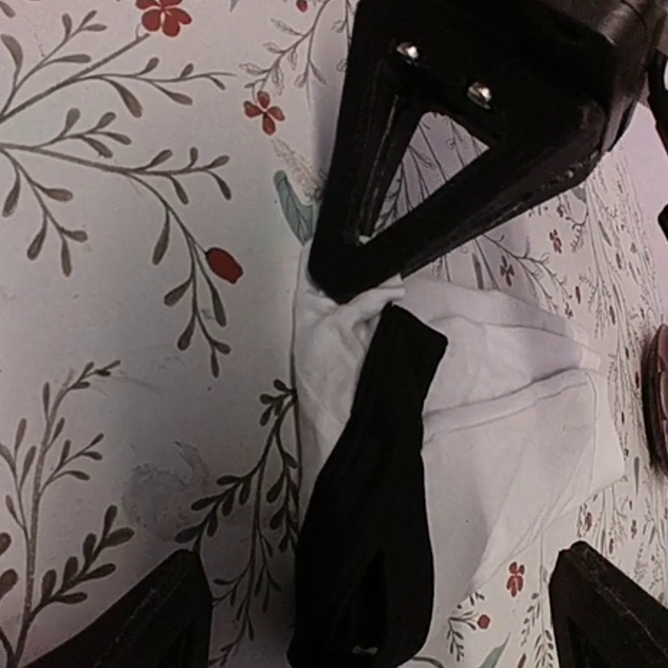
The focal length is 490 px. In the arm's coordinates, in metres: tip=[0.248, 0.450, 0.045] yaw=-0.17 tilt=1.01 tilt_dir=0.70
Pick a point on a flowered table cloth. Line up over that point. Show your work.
Flowered table cloth: at (121, 141)
Going straight down, the gripper lands at: (343, 567)
Offset right in the picture ~ -0.055 m
Offset up in the picture ~ 0.099 m
Picture right, in the arm's axes = (cos(yaw), sin(yaw)) = (cos(-0.17), sin(-0.17)) = (0.986, -0.169)
Picture up, in the arm's axes = (-sin(yaw), cos(yaw)) = (0.169, 0.986)
Move = offset right * picture right + offset up * picture up = -0.055 * (0.986, -0.169) + 0.099 * (0.169, 0.986) = (-0.037, 0.107) m
Goal = tip + move = (0.248, 0.450) + (-0.037, 0.107) = (0.211, 0.557) m
Length of the move = sqrt((-0.037)**2 + 0.107**2) = 0.113 m
Already lined up (within 0.02 m)? 0.113 >= 0.02, so no
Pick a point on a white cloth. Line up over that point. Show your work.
White cloth: at (513, 371)
Going straight down, the gripper lands at: (343, 567)
Offset right in the picture ~ 0.098 m
Offset up in the picture ~ 0.056 m
Picture right, in the arm's axes = (cos(yaw), sin(yaw)) = (cos(-0.17), sin(-0.17)) = (0.986, -0.169)
Picture up, in the arm's axes = (-sin(yaw), cos(yaw)) = (0.169, 0.986)
Move = offset right * picture right + offset up * picture up = 0.098 * (0.986, -0.169) + 0.056 * (0.169, 0.986) = (0.106, 0.039) m
Goal = tip + move = (0.248, 0.450) + (0.106, 0.039) = (0.354, 0.489) m
Length of the move = sqrt(0.106**2 + 0.039**2) = 0.113 m
Already lined up (within 0.02 m)? 0.113 >= 0.02, so no
